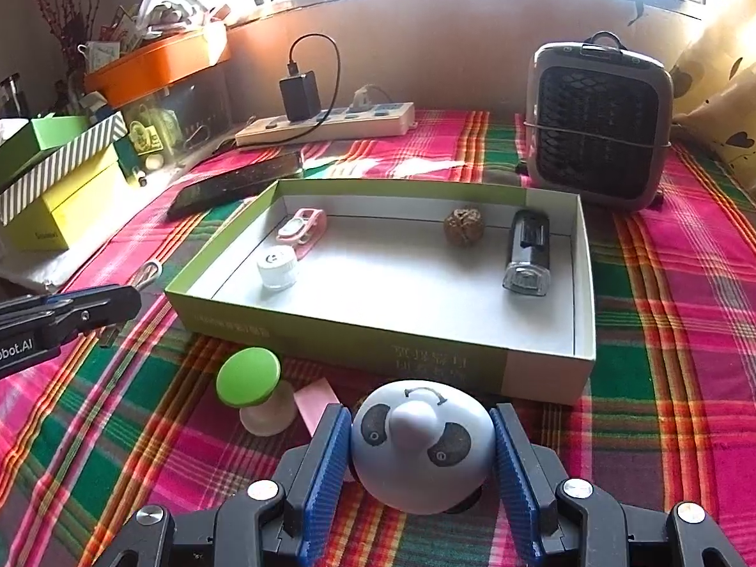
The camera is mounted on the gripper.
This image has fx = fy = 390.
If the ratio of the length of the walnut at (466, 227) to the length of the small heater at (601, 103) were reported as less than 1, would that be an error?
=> No.
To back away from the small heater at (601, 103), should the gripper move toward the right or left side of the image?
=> Left.
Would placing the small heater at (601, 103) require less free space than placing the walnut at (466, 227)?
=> No.
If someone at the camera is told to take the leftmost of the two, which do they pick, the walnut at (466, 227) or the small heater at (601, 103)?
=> The walnut.
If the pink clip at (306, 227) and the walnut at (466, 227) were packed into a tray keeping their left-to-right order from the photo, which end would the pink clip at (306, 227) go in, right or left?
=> Left.
